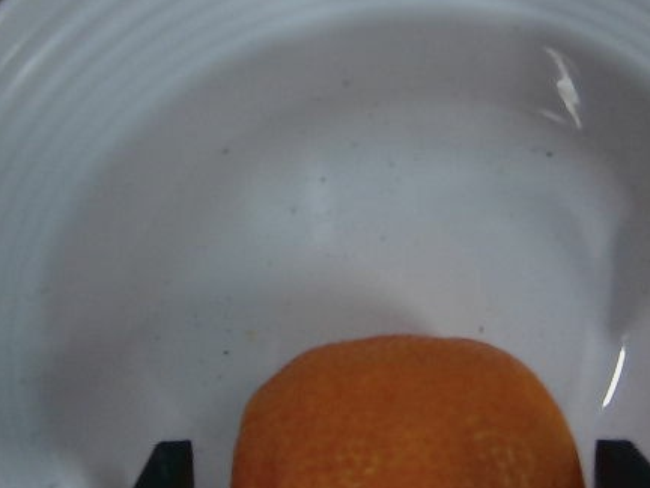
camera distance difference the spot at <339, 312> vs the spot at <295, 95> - 34 millimetres
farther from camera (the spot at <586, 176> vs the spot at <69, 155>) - The spot at <586, 176>
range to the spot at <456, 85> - 140 millimetres
